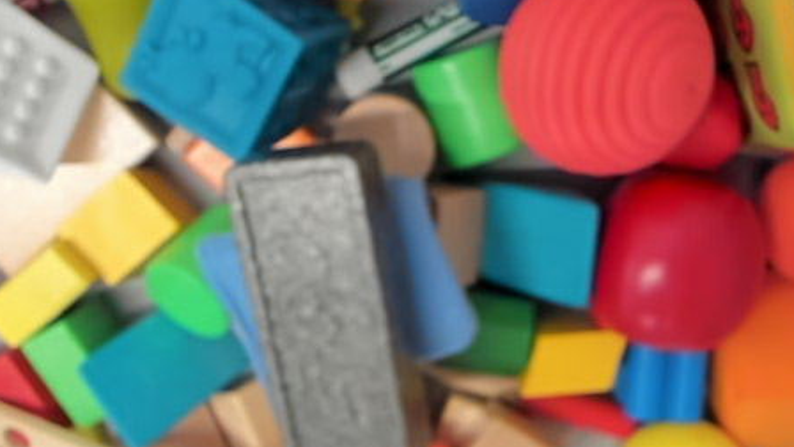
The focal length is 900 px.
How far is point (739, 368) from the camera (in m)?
0.400
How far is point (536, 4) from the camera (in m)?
0.328
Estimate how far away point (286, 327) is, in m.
0.326
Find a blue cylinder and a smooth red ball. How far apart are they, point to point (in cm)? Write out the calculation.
Blue cylinder: pixel (429, 270), depth ≈ 33.9 cm
Smooth red ball: pixel (681, 261), depth ≈ 36.1 cm
Difference across the image ≈ 10.1 cm
Depth difference = 36.1 - 33.9 = 2.2 cm
Total distance = √(difference across the image² + depth difference²) = √(10.1² + 2.2²) = 10.3 cm
